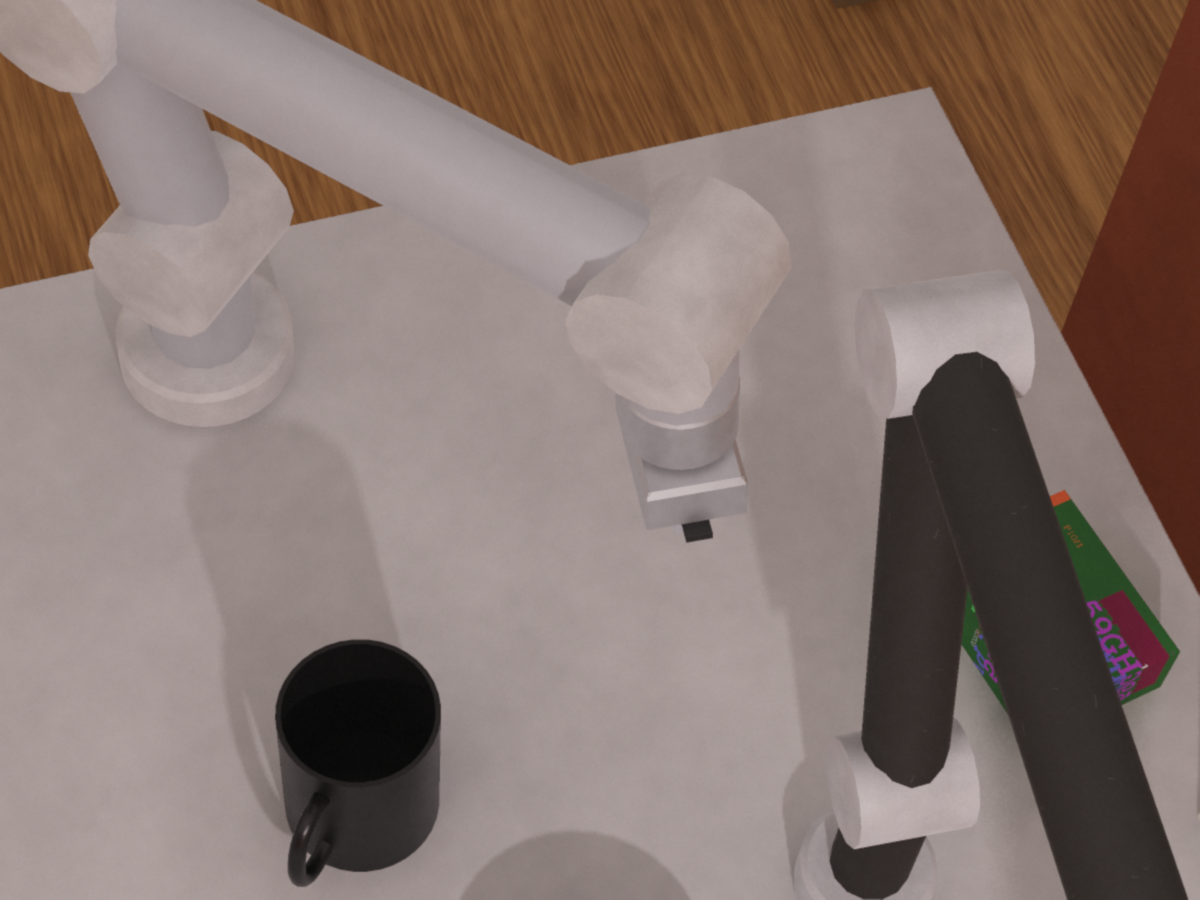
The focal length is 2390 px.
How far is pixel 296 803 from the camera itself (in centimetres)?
132.1

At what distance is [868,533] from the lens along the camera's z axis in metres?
1.51

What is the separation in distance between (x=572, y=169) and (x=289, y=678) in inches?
12.47

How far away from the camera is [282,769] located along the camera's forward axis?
4.314ft

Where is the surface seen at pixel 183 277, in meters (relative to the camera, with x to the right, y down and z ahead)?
(-0.242, -0.100, 1.387)

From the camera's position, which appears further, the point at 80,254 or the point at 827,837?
the point at 80,254

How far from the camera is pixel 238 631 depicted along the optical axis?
4.729 ft

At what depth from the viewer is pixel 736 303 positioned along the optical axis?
3.982ft

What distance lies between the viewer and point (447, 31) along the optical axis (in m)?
2.78

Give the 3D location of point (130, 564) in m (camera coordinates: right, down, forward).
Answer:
(-0.287, 0.070, 1.462)

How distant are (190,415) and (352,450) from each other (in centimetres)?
10.4

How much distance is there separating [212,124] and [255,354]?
1233 mm

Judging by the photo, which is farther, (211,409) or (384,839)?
(211,409)

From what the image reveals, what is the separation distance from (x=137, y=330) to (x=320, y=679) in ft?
1.00

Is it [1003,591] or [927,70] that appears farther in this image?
[927,70]

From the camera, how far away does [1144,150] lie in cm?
187.3

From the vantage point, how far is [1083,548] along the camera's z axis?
1457 mm
